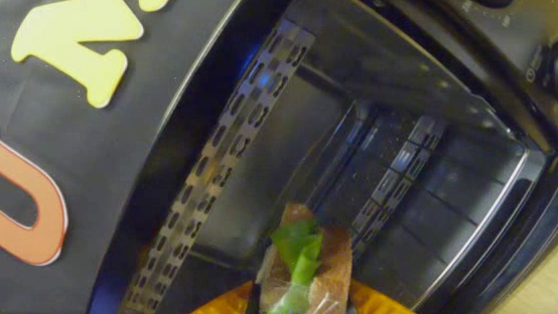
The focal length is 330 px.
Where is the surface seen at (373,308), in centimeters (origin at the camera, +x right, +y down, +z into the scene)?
(3.6, 6.7, 10.9)

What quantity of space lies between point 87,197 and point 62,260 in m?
0.24

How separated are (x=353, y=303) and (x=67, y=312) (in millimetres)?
961

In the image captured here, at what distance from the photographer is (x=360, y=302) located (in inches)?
4.51

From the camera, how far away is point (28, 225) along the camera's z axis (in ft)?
1.91

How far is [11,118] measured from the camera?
0.49 metres

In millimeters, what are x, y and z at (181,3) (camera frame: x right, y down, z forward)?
(-172, -306, 491)

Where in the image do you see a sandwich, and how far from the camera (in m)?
[309, 267], 0.121 m

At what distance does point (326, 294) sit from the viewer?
114 mm

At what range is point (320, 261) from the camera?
0.13 m

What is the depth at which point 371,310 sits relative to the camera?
4.23 inches

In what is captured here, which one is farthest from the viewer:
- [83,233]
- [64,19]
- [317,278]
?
[83,233]

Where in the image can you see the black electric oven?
(413, 118)

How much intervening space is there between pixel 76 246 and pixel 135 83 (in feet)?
1.46

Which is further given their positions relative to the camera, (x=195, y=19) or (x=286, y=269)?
(x=195, y=19)

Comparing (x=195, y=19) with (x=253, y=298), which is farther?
(x=195, y=19)

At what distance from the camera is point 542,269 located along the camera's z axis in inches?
4.86

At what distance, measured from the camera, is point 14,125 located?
0.50 meters

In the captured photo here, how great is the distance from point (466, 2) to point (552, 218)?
13.6cm
